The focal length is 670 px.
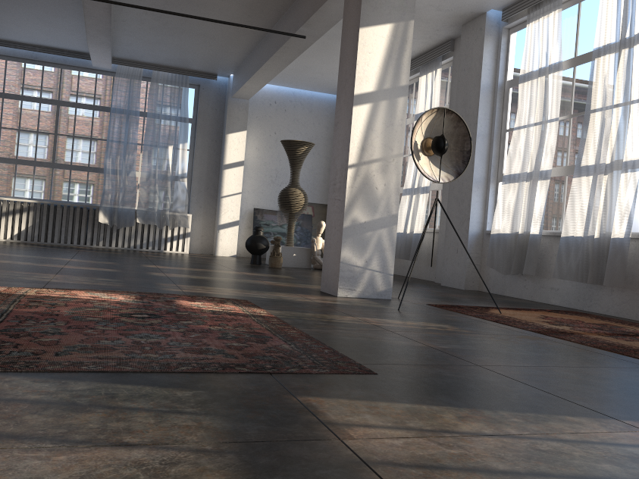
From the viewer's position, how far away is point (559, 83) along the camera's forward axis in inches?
319

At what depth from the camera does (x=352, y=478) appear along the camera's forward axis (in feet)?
5.23

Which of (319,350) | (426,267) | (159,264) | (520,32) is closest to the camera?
(319,350)

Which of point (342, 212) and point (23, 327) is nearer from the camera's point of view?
point (23, 327)

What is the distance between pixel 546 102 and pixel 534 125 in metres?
0.34

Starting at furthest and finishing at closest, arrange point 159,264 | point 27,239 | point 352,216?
point 27,239 → point 159,264 → point 352,216

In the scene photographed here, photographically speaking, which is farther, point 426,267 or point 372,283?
point 426,267

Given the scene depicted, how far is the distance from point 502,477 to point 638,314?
18.4 ft

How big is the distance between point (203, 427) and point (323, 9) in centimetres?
746

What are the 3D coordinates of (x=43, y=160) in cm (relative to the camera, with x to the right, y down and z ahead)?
(-567, -163, 1411)

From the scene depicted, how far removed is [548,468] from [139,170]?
45.4ft

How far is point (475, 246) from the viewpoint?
9.48m

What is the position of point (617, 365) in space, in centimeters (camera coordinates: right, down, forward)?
(163, 69, 360)

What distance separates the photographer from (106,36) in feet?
35.5

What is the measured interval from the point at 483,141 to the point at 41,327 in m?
7.36

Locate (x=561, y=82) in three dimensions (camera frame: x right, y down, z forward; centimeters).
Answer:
(296, -192, 808)

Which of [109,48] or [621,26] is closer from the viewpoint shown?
[621,26]

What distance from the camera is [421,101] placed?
11.9m

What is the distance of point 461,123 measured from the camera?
256 inches

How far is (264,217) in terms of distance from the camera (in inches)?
606

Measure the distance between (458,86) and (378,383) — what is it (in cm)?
814

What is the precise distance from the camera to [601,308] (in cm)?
708

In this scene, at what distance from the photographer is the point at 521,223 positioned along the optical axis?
8.38m
